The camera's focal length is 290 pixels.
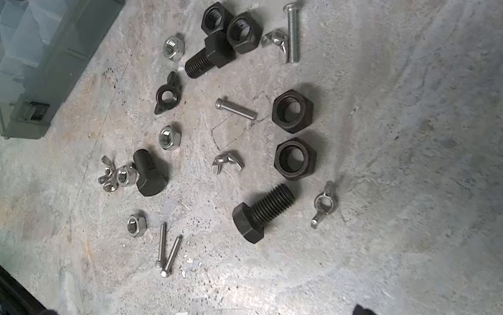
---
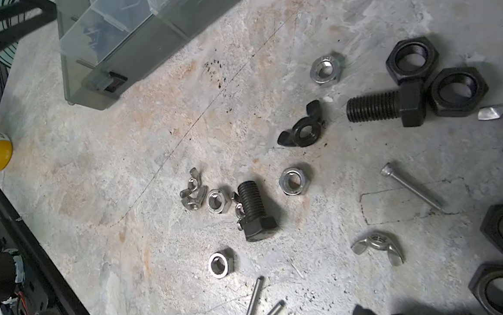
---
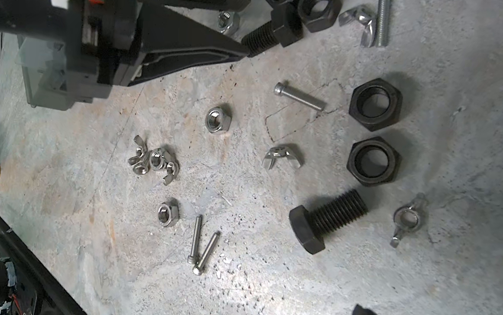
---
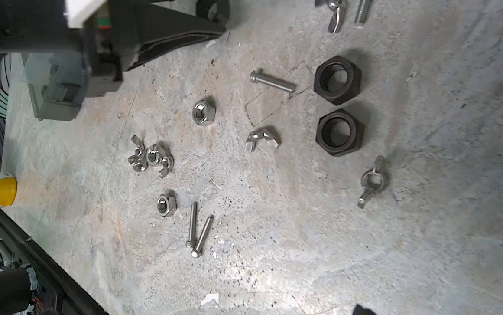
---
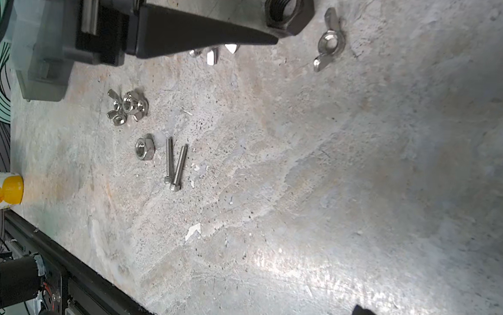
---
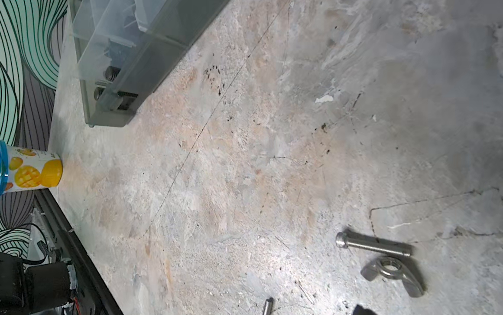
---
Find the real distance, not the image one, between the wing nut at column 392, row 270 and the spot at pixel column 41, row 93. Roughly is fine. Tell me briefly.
71 centimeters
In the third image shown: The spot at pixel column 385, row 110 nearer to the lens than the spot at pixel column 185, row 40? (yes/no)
no
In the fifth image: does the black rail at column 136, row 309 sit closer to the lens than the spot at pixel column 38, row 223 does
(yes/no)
yes
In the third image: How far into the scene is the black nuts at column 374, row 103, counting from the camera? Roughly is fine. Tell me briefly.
The camera is 19 centimeters from the black nuts at column 374, row 103.
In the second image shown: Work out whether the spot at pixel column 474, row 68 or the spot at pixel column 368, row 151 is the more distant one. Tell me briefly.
The more distant is the spot at pixel column 368, row 151.
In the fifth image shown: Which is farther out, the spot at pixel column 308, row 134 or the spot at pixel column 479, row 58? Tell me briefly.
The spot at pixel column 308, row 134 is the farther one.
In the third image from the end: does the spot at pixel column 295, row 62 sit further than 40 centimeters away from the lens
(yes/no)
no
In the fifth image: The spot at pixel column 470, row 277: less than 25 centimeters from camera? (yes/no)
yes
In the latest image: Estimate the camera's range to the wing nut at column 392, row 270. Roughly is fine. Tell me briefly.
Depth: 17 centimeters.
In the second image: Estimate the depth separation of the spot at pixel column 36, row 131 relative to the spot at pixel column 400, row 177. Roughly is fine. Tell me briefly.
I'd say 22 centimeters.
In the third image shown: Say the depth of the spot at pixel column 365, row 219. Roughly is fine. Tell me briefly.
18 centimeters, roughly.
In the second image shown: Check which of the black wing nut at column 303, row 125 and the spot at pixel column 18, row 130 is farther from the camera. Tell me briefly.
The spot at pixel column 18, row 130, it's more distant.
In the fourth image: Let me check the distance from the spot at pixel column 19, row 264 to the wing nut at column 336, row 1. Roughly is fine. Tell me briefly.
I get 59 centimeters.
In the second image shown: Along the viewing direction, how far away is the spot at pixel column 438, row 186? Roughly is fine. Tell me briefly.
Estimated at 19 centimeters.
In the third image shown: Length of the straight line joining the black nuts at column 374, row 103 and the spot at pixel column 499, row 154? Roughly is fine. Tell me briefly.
About 6 centimeters.
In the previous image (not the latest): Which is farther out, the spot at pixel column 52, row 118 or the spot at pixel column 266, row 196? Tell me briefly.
The farther one is the spot at pixel column 52, row 118.
